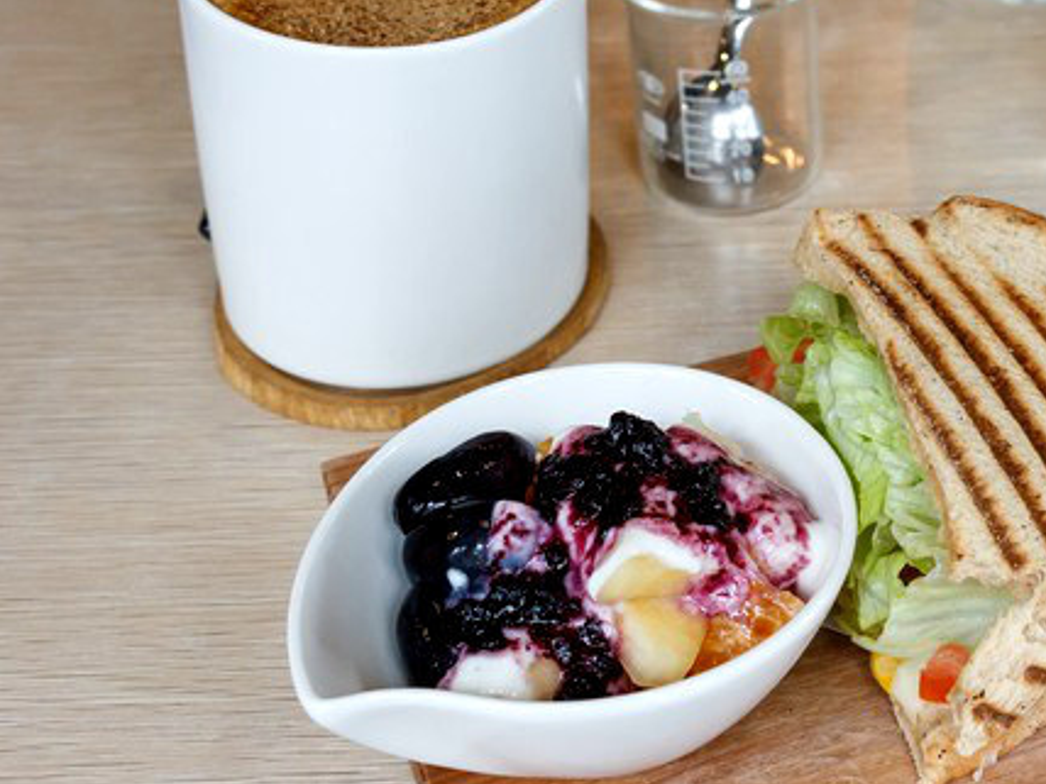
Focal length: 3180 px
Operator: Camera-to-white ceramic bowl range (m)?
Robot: Around 0.570 meters
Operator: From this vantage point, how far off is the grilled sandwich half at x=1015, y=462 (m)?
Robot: Around 0.636 meters
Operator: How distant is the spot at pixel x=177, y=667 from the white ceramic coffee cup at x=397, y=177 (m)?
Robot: Around 0.108 meters
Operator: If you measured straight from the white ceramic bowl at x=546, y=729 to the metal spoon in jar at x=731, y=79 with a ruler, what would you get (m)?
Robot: Around 0.223 meters
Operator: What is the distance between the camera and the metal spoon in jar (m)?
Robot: Around 0.751 meters
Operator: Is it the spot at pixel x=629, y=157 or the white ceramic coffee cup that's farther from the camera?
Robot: The spot at pixel x=629, y=157
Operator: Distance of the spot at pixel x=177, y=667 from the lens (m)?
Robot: Around 0.632 meters
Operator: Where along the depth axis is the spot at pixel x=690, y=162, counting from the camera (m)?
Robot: Around 0.758 meters
